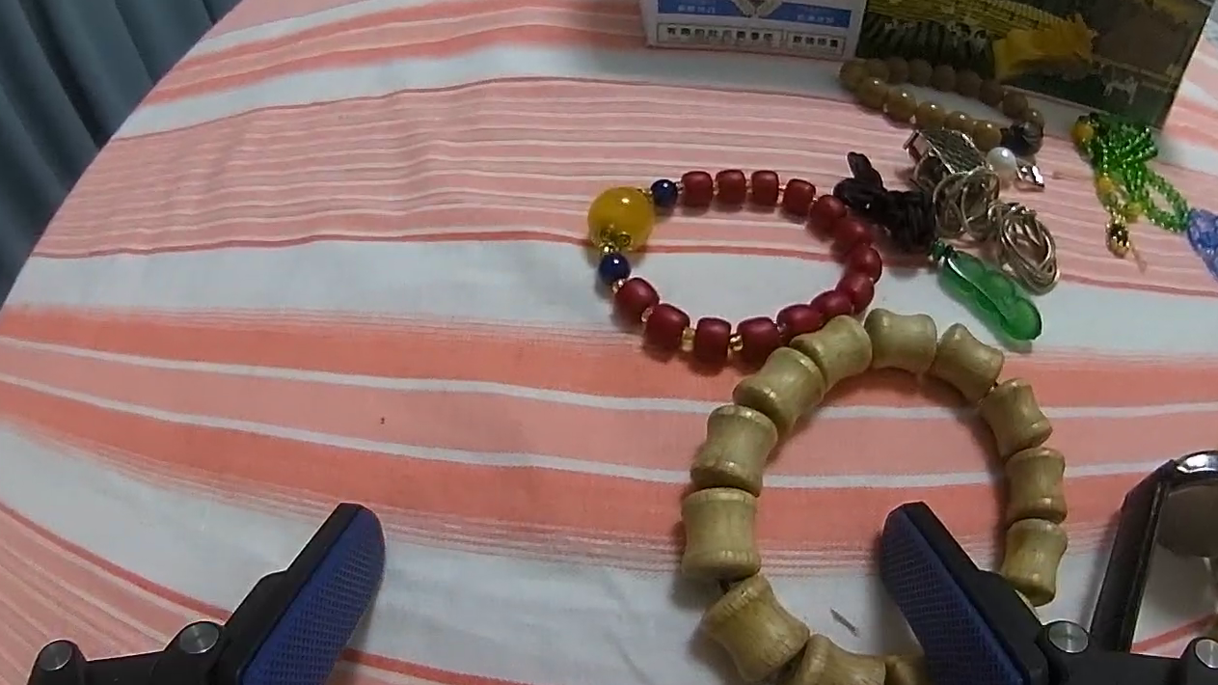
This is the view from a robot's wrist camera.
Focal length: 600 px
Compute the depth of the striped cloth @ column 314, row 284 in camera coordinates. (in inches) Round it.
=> The striped cloth @ column 314, row 284 sits about 6 inches away.
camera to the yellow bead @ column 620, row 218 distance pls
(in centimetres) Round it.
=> Looks like 15 centimetres.
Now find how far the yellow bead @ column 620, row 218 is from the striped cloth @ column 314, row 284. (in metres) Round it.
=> 0.09 metres or so.
